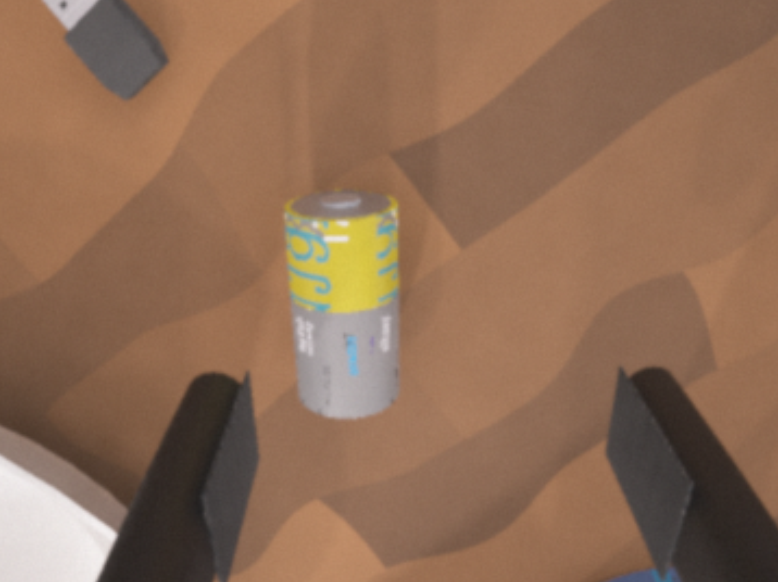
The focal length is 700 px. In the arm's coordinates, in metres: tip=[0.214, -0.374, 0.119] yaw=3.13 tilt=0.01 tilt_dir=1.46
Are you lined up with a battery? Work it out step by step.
Battery: pixel (344, 300)
Going straight down, the gripper lands at: (426, 329)
Gap right in the picture ≈ -0.019 m
Gap up in the picture ≈ 0.020 m
Picture right, in the arm's axes = (cos(yaw), sin(yaw)) = (cos(3.13), sin(3.13)) = (-1.000, 0.012)
Picture up, in the arm's axes = (-sin(yaw), cos(yaw)) = (-0.012, -1.000)
Move = gap right × picture right + gap up × picture up = -0.019 × (-1.000, 0.012) + 0.020 × (-0.012, -1.000) = (0.019, -0.020) m
New position = tip + move = (0.214, -0.374) + (0.019, -0.020) = (0.233, -0.394) m
Length of the move = √(0.019² + (-0.020)²) = 0.028 m
Lined up (within 0.02 m)? 0.028 ≥ 0.02, so no
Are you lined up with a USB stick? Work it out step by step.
USB stick: pixel (105, 33)
Going straight down, the gripper lands at: (426, 329)
Gap right in the picture ≈ -0.076 m
Gap up in the picture ≈ 0.080 m
Picture right, in the arm's axes = (cos(yaw), sin(yaw)) = (cos(3.13), sin(3.13)) = (-1.000, 0.012)
Picture up, in the arm's axes = (-sin(yaw), cos(yaw)) = (-0.012, -1.000)
Move = gap right × picture right + gap up × picture up = -0.076 × (-1.000, 0.012) + 0.080 × (-0.012, -1.000) = (0.075, -0.081) m
New position = tip + move = (0.214, -0.374) + (0.075, -0.081) = (0.289, -0.455) m
Length of the move = √(0.075² + (-0.081)²) = 0.110 m
Lined up (within 0.02 m)? 0.110 ≥ 0.02, so no
